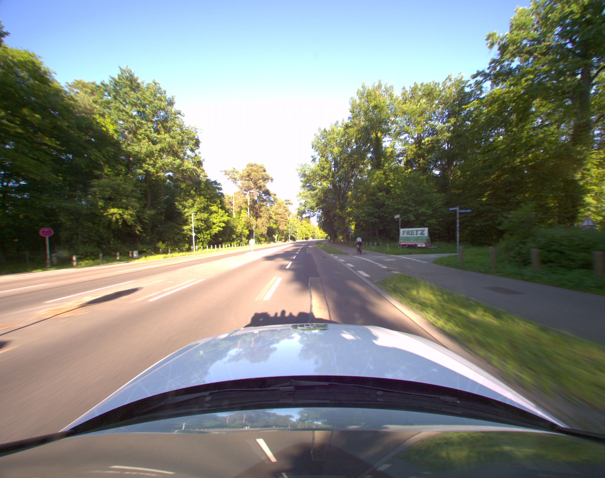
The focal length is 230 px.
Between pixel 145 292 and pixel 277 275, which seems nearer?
pixel 145 292

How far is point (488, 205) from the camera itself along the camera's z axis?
66.7 ft

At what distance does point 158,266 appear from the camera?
555 inches

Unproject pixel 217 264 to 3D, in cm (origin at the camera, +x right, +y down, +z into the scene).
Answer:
(-557, 167, 1414)

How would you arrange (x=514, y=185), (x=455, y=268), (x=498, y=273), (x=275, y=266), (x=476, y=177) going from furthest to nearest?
(x=476, y=177)
(x=514, y=185)
(x=275, y=266)
(x=455, y=268)
(x=498, y=273)

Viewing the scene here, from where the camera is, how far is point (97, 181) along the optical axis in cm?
2185

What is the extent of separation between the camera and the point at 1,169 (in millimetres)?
16711

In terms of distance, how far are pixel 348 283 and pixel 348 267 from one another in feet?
13.5

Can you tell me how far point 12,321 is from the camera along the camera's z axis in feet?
14.8

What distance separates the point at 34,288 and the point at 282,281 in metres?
8.47

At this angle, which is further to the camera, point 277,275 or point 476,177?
point 476,177

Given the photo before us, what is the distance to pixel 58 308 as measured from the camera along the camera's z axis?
204 inches

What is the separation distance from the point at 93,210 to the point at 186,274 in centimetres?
1656

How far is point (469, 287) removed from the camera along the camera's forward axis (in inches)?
260

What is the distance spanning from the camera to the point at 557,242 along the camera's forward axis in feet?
24.4

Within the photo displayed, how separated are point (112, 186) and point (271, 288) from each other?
75.2 ft

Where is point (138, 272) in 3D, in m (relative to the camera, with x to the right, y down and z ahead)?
(-8.64, 1.76, 11.63)

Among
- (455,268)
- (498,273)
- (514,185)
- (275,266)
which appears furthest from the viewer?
(514,185)

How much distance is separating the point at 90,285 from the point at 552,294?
14013mm

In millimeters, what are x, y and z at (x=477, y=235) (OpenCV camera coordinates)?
(16305, -170, 21644)

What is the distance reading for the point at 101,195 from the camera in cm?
1992

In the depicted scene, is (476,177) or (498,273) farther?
(476,177)

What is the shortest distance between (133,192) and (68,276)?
1753 cm
